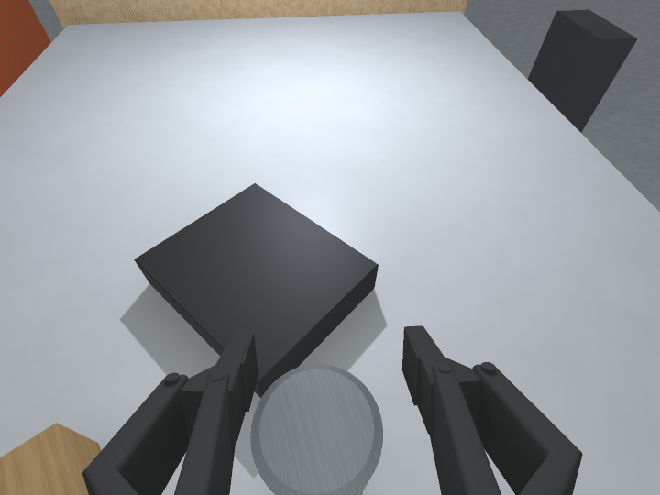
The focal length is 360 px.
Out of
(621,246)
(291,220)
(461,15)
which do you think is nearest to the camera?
(291,220)

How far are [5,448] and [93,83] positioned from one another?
1.843 feet

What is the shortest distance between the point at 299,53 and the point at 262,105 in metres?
0.197

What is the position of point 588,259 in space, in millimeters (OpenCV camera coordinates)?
(261, 13, 369)

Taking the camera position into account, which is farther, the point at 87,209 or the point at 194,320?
the point at 87,209

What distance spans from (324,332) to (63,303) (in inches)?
9.48

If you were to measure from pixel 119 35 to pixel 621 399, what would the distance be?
0.961 m

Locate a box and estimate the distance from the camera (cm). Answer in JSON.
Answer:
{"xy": [260, 279], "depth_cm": 30.5}

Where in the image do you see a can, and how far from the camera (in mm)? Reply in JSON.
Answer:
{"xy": [316, 433], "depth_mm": 142}

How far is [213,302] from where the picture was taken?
0.290 meters

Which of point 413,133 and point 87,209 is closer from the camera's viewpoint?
point 87,209

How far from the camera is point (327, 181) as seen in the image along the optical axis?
0.446m

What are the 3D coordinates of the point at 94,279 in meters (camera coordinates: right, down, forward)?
(-0.226, 0.030, 0.350)

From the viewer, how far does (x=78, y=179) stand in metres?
0.446

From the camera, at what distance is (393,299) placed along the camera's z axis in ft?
1.108

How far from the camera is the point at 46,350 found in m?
0.303

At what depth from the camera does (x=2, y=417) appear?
0.270 meters

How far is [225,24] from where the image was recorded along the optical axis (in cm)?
77.7

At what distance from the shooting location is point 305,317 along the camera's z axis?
0.925ft
